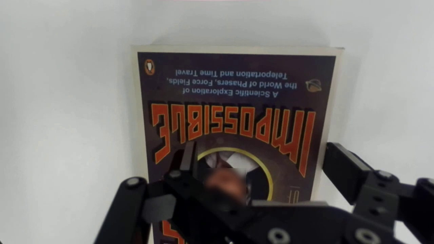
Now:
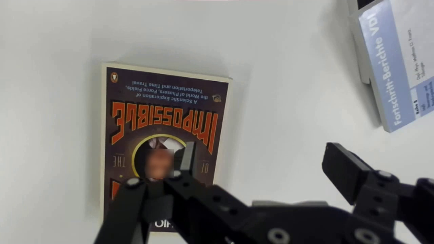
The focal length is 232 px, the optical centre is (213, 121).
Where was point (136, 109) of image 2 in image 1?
[184, 113]
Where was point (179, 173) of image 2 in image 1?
on the gripper
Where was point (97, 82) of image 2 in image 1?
[129, 77]
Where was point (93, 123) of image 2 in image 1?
[131, 134]
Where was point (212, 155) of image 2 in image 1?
[306, 178]
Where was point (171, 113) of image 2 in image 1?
[237, 115]
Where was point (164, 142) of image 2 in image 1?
[228, 159]
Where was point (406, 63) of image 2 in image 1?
out of view
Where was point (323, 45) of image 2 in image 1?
out of view
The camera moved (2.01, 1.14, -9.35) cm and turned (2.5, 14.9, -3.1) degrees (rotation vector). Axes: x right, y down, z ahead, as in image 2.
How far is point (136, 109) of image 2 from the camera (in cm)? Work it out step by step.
In image 1: (184, 113)
Lens distortion: small
With the camera's turn undone = (184, 113) rotated by (-2.5, -14.9, 3.1) degrees = (119, 120)
Shift in x = 119 − 136 = -17 px
Pixels from centre = 119 − 213 = -94 px
Depth = (focal length × move right − pixels from centre × move ahead) ÷ shift = (232 × 2.01 − (-94) × (-9.35)) ÷ (-17) = (466.32 − 878.9) ÷ (-17) = -412.58 ÷ (-17) = 24.3 cm
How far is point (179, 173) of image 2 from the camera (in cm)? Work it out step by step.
In image 1: it moves with the camera, so can't triangulate
Depth ≈ 11.4 cm
